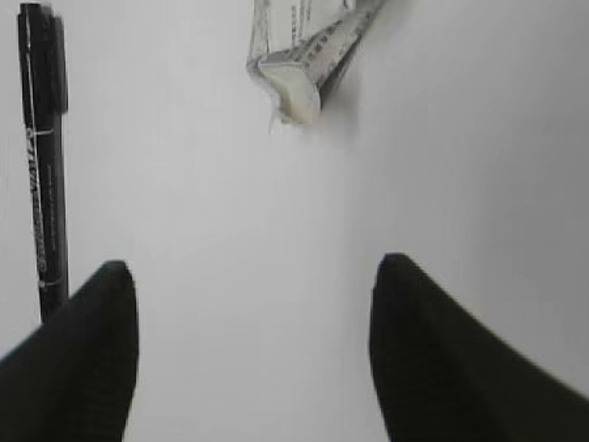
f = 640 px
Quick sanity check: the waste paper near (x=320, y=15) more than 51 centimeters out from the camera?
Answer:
Nope
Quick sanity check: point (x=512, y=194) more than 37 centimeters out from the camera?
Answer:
Nope
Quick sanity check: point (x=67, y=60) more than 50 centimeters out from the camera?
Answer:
Nope
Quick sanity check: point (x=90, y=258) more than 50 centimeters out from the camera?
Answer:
Nope
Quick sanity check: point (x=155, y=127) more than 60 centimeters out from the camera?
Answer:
Nope
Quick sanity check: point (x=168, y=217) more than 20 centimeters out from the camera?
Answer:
Yep
